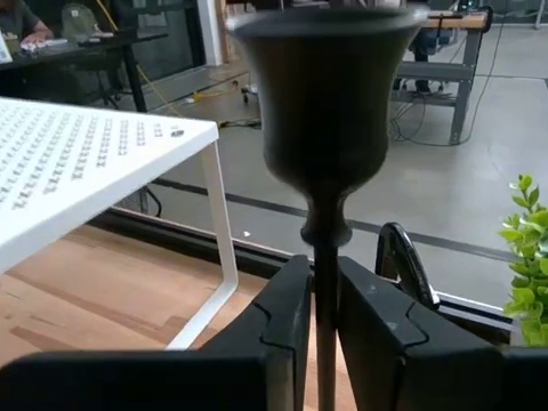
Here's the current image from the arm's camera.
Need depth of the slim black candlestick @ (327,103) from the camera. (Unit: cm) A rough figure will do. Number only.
7

